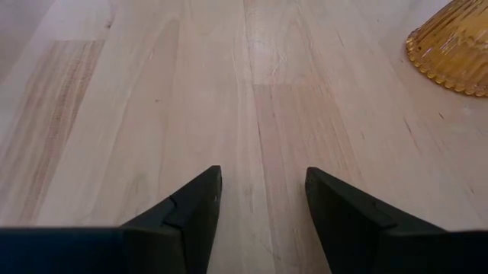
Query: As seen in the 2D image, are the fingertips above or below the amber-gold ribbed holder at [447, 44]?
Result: below
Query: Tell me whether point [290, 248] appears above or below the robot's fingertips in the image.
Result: below
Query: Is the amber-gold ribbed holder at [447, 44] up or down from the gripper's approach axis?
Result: up
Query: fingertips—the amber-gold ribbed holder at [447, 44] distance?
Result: approx. 14.3 cm
